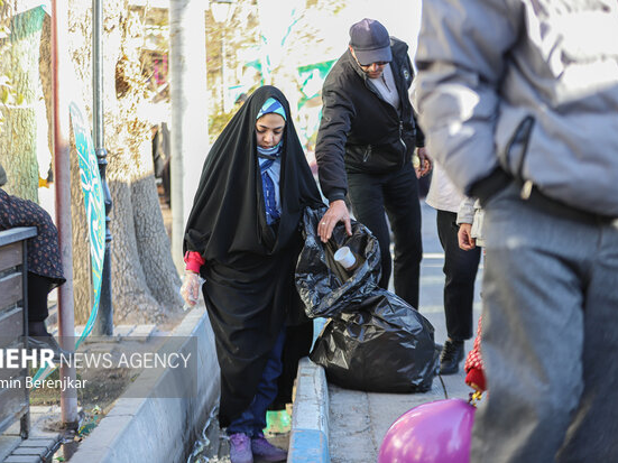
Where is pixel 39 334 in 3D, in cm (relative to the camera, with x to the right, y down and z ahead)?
(-129, 49, 404)

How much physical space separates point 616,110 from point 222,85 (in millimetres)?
7807

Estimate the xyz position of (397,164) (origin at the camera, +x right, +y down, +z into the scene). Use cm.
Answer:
(53, -40, 508)

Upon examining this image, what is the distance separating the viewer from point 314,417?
373 cm

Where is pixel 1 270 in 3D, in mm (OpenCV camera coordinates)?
(-1247, 159, 3425)

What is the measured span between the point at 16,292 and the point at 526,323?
2.34 m

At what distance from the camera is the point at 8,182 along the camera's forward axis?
18.9 ft

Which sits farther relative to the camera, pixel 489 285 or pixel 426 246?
pixel 426 246

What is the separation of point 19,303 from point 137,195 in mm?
3873

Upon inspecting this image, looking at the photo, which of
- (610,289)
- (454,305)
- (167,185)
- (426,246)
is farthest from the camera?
(167,185)

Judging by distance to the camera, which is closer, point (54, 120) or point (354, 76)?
point (54, 120)

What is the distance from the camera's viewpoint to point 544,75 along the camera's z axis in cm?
209

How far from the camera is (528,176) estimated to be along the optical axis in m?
2.03

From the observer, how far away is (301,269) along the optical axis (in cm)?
429

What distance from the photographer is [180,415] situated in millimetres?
4404

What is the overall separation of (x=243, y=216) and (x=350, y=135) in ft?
3.78

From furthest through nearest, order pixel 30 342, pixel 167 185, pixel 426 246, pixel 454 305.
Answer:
pixel 167 185 → pixel 426 246 → pixel 454 305 → pixel 30 342

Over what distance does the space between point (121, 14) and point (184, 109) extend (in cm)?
99

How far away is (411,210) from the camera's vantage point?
5.28 m

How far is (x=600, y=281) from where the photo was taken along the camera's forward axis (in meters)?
2.03

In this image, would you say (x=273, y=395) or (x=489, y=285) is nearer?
(x=489, y=285)

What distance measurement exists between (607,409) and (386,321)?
88.5 inches

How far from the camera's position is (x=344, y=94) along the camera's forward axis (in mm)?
4890
